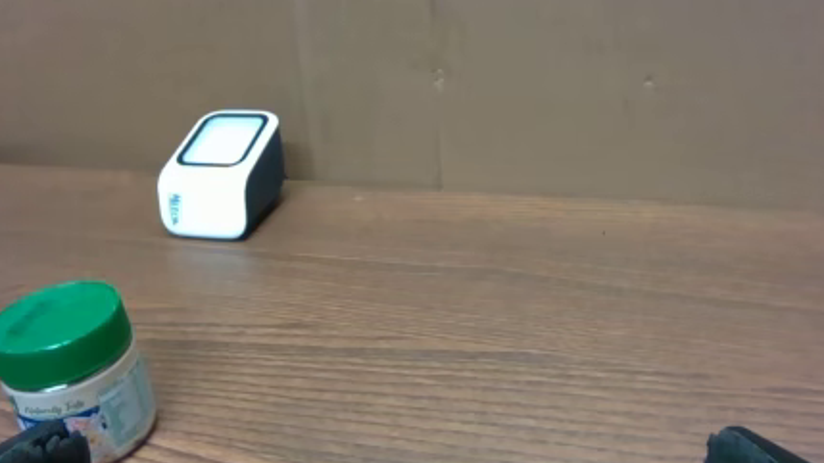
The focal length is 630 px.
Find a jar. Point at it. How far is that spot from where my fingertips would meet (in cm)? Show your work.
Where the fingertips would meet: pixel (406, 456), depth ≈ 9.5 cm
Jar: pixel (60, 346), depth ≈ 29.7 cm
Forward = object depth − fingertip depth = 29.7 − 9.5 = 20.2 cm
Right of the fingertips ≈ -16.6 cm
Down from the fingertips ≈ 2.2 cm
Straight-line distance = √(forward² + right² + down²) = √(20.2² + (-16.6)² + 2.2²) = 26.2 cm
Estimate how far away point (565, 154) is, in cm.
60.3
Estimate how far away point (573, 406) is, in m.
0.357
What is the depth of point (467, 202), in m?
0.620
